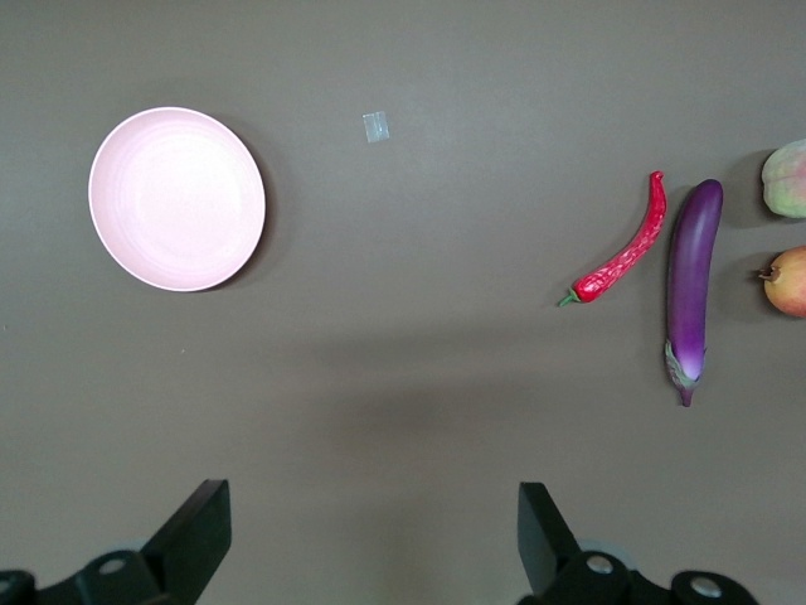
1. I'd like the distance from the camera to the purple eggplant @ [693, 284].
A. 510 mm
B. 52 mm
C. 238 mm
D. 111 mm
A
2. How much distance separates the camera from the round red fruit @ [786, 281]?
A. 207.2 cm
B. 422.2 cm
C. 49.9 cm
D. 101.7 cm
C
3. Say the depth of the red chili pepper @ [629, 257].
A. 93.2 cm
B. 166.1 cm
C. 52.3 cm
C
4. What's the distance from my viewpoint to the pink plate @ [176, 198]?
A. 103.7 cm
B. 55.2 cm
B
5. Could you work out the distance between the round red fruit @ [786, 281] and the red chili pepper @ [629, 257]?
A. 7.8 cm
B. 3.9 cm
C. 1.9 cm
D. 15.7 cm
D
